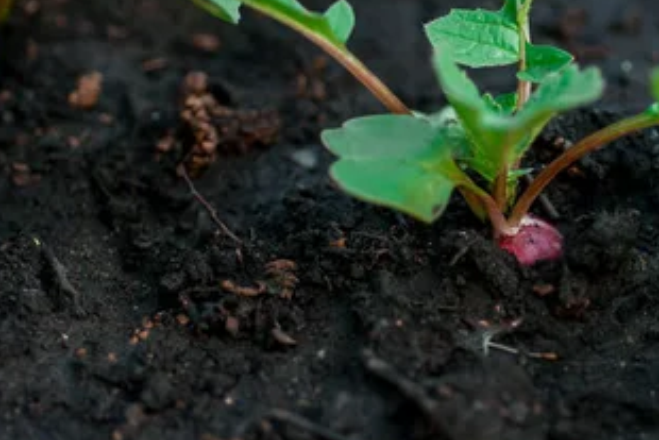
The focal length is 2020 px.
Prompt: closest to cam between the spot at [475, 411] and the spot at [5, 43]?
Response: the spot at [475, 411]

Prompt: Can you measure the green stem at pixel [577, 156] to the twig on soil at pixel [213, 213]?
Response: 7.5cm

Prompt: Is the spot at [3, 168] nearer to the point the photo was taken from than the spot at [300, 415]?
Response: no

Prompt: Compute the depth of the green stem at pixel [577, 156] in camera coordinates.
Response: 34.4cm

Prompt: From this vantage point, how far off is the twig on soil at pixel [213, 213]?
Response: 37.6cm

